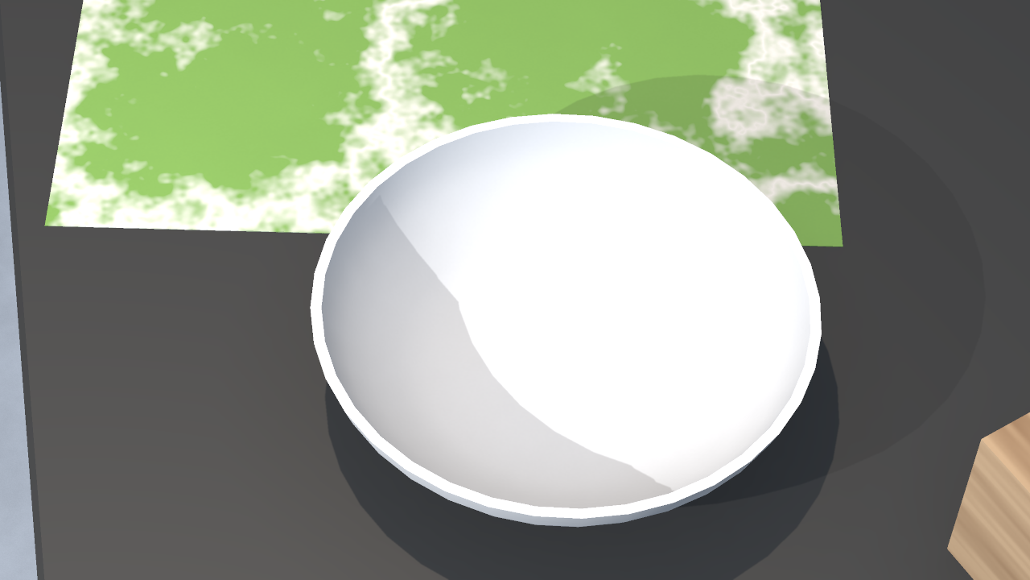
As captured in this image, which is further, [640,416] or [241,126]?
[241,126]

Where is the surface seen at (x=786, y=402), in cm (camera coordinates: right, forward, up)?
(7.2, 64.3, -3.0)

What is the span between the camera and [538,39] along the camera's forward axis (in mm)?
766

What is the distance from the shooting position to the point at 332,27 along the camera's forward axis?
2.517ft

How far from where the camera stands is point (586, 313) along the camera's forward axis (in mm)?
694

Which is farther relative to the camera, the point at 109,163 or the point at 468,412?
the point at 109,163

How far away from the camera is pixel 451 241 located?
0.699m

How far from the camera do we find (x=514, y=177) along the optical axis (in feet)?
2.313

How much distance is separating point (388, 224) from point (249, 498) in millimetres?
89

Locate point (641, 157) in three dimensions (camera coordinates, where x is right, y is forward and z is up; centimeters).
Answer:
(3.7, 70.1, 3.8)

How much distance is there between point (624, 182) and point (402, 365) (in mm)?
87

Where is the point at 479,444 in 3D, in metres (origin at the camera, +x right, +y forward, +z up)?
(-0.010, 0.665, -0.042)

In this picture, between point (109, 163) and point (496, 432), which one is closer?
point (496, 432)

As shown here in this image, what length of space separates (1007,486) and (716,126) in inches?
7.02

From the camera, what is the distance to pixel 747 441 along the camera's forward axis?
64.7 cm

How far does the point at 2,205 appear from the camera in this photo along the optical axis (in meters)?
1.886

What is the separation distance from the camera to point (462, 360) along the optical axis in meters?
0.682

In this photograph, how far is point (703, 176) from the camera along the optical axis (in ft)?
2.278

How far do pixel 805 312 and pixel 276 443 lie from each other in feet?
0.491

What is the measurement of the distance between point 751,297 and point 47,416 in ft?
0.655

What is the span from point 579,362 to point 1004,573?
0.132m
